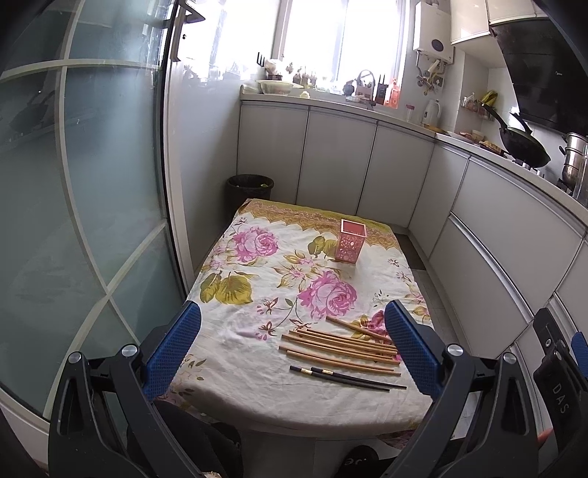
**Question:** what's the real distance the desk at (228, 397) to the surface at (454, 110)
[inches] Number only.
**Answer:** 80.6

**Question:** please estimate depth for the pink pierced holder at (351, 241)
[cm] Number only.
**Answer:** 64.0

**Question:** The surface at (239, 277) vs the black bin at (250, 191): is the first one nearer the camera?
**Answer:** Yes.

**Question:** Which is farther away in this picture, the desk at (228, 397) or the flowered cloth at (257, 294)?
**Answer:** flowered cloth

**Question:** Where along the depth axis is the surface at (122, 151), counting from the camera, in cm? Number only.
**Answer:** 29.6

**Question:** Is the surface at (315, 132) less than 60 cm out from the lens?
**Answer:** No.

